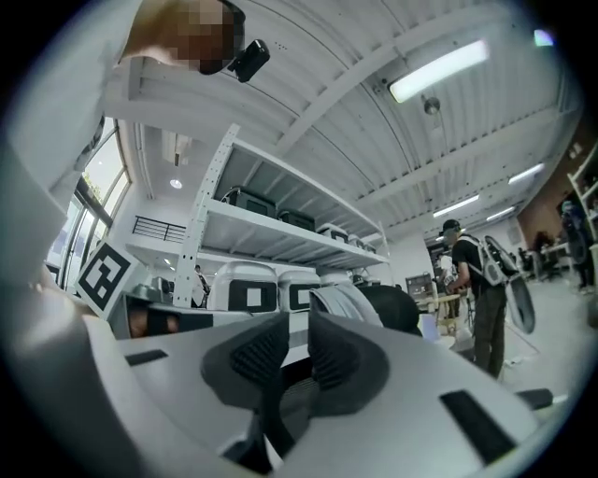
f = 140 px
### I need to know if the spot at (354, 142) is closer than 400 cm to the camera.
Yes

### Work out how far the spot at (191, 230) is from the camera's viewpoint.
38.3 cm

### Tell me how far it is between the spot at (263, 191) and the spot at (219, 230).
52.3 cm

